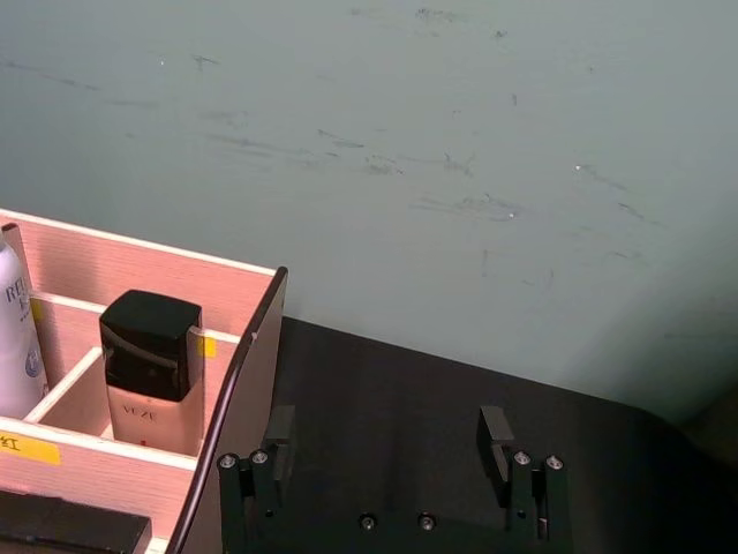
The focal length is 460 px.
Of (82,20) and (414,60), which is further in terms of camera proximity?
(82,20)

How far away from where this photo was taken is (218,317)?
0.946 ft

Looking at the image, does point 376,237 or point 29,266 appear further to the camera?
point 376,237

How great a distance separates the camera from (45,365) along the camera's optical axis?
0.828 feet

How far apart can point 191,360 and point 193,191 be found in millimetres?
253

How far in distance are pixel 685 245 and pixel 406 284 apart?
23.9cm

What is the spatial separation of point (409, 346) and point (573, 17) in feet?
1.025

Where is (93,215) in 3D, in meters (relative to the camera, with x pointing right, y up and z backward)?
(-0.273, 0.062, -0.453)

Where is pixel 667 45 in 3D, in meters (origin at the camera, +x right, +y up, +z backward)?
(0.209, 0.161, -0.313)

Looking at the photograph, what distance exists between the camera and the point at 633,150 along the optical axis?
34.9 centimetres

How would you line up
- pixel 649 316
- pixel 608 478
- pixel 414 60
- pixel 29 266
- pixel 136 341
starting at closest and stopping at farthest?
pixel 136 341
pixel 29 266
pixel 414 60
pixel 608 478
pixel 649 316

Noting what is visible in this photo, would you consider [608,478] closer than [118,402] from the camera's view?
No

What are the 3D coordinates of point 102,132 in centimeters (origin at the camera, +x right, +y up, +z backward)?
(-24.0, 13.2, -41.0)

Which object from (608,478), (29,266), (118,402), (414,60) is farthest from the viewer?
(608,478)

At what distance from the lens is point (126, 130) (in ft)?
1.329

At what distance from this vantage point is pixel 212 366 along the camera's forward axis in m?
0.236

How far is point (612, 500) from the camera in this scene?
0.346 metres

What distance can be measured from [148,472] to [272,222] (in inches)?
10.66

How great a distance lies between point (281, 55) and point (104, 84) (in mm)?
163

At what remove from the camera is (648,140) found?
0.343m

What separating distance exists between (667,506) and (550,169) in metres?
0.281

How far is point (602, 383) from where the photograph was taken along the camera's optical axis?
18.08 inches

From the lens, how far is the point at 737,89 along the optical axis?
31.9 centimetres
